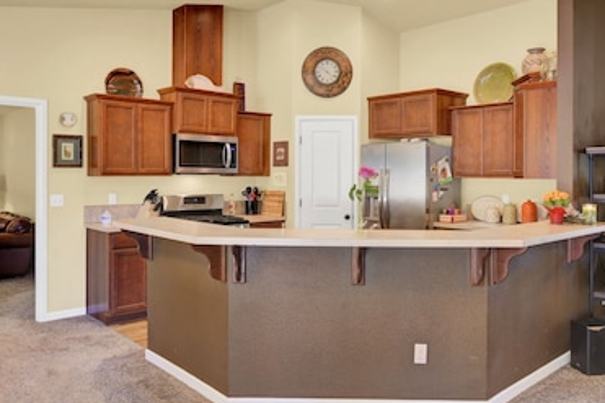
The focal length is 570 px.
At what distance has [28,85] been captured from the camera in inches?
206

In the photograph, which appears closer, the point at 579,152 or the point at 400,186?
the point at 579,152

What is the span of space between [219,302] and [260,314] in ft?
0.84

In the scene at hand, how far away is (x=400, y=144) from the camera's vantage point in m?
5.96

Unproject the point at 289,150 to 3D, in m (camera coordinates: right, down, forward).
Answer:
(-0.14, -0.56, 6.26)

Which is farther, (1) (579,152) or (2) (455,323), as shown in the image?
(1) (579,152)

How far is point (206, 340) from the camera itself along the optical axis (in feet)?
11.4

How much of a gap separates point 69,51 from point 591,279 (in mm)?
4953

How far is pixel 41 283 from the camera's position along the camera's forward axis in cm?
541

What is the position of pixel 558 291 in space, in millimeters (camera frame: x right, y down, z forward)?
(1776, 620, 3904)

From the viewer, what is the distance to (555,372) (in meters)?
3.81

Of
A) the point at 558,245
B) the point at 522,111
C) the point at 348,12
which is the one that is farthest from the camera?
the point at 348,12

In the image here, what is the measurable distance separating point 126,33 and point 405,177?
3169 millimetres

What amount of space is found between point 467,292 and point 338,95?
3548 mm

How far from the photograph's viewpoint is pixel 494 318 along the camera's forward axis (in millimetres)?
3220

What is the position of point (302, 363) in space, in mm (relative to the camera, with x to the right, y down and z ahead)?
(4, 912, 3271)

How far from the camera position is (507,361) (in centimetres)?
337

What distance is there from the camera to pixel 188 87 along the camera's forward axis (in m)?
5.77

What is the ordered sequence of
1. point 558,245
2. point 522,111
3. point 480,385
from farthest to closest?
point 522,111, point 558,245, point 480,385

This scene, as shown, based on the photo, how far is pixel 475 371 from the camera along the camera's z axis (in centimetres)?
318

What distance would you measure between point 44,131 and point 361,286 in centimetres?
358

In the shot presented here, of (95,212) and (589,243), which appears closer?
(589,243)

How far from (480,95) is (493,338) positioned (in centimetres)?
367
